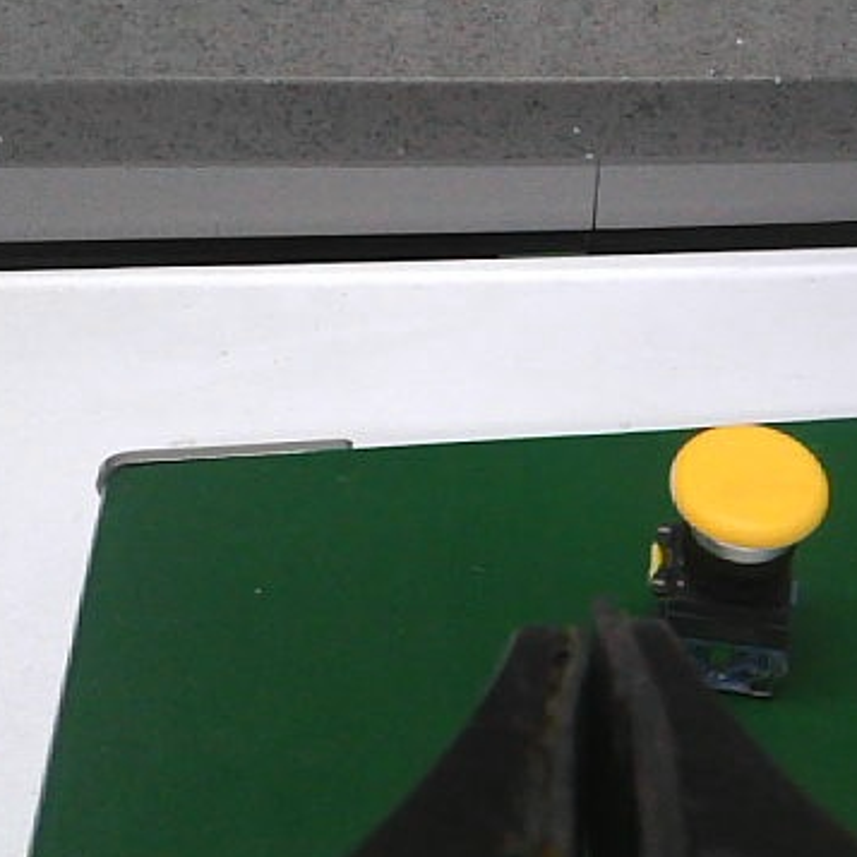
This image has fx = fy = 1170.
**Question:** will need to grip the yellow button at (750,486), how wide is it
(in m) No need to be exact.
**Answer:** Approx. 0.04 metres

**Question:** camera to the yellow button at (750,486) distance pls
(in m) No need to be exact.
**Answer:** Approx. 0.28 metres

